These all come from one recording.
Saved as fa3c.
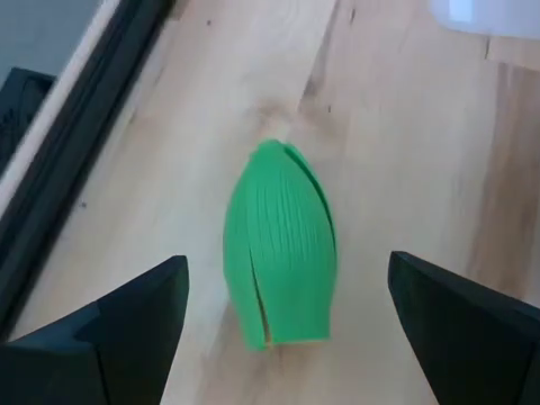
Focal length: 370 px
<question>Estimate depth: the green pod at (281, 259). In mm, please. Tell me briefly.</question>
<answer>I'd estimate 140 mm.</answer>
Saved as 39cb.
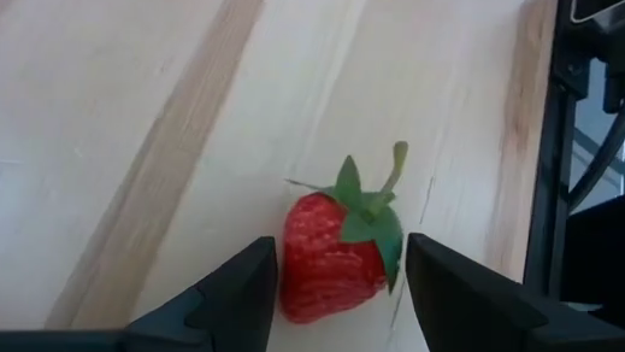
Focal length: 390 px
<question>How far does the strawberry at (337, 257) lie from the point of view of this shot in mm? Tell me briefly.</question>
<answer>Depth: 98 mm.</answer>
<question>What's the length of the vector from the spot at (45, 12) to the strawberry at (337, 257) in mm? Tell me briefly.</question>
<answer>Straight line: 99 mm.</answer>
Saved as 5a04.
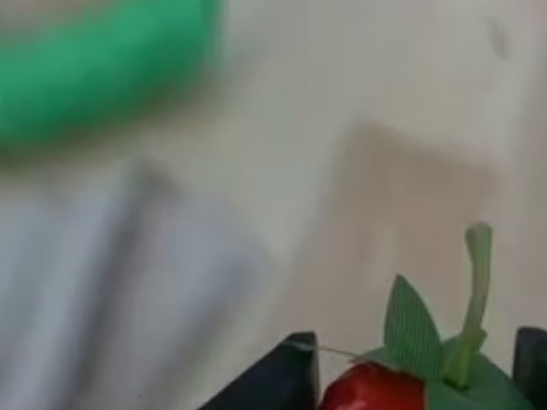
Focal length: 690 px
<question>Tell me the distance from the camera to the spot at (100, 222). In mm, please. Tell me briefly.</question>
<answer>167 mm or so.</answer>
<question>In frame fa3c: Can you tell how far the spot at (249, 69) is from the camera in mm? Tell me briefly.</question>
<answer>Roughly 212 mm from the viewpoint.</answer>
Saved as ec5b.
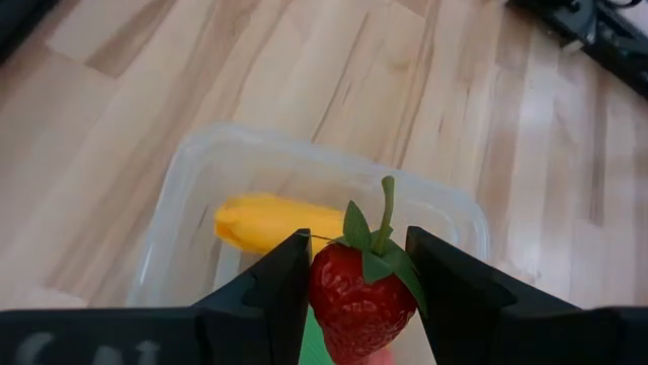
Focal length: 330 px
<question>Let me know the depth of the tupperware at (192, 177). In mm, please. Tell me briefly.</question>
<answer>199 mm or so.</answer>
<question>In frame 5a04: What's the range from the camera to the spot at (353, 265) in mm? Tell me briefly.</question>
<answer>181 mm from the camera.</answer>
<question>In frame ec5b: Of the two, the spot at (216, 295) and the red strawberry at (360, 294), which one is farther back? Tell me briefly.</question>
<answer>It's the red strawberry at (360, 294).</answer>
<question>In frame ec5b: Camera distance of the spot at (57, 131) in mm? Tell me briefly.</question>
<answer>The spot at (57, 131) sits about 178 mm away.</answer>
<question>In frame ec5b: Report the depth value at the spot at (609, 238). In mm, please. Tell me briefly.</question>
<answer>Somewhere near 336 mm.</answer>
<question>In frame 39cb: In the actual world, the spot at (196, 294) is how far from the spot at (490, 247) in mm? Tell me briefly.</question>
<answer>My estimate is 117 mm.</answer>
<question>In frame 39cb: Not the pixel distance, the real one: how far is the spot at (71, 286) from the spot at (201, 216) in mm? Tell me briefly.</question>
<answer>Roughly 34 mm.</answer>
